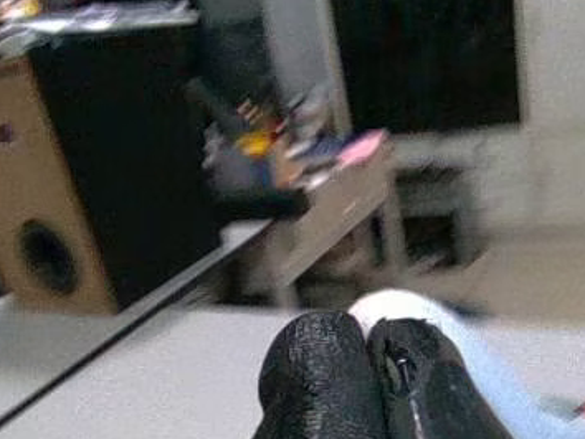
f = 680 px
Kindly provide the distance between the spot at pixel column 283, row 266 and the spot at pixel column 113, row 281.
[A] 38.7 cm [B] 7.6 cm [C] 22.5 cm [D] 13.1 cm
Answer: A
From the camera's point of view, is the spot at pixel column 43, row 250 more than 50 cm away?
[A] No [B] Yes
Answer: B
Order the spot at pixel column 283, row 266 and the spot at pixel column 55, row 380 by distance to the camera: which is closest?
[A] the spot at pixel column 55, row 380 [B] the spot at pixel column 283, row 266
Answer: A
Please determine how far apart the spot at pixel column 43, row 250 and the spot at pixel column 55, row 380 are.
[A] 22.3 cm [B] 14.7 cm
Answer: A
